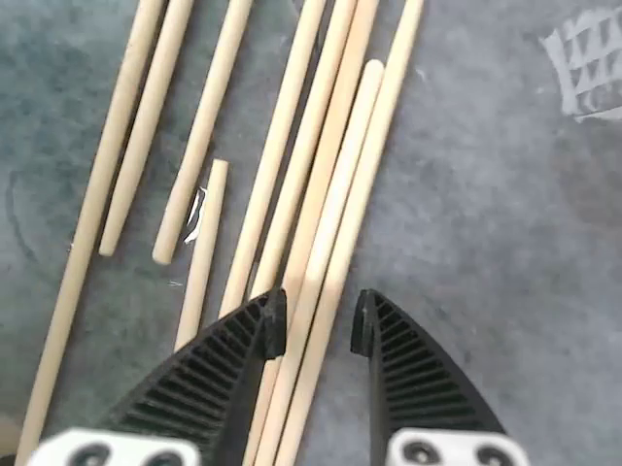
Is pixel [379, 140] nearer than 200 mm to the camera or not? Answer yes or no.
Yes.
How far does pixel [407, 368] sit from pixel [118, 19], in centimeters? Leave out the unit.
12.7
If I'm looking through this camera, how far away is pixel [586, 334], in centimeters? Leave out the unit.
13.4
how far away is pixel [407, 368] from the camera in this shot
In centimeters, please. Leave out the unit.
9.7
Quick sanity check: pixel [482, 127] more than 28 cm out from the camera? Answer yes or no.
No.
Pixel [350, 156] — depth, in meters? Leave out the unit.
0.129
